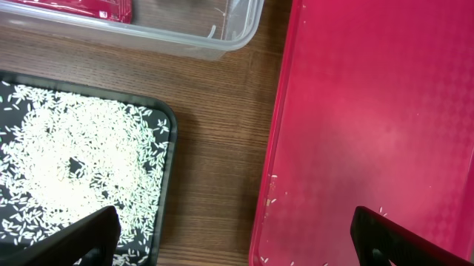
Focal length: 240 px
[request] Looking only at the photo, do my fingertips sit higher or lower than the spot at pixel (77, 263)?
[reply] higher
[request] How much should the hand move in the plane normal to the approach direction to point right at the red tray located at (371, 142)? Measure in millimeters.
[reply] 160 right, 63 down
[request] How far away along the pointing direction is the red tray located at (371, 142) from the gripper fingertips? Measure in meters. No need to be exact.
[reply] 0.18
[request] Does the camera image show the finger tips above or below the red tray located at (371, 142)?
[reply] below
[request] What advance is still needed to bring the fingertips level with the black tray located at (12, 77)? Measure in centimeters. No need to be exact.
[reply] 14
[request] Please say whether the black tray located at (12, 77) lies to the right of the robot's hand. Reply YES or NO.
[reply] NO
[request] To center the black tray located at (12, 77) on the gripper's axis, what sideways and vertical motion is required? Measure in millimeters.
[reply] 198 left, 24 up
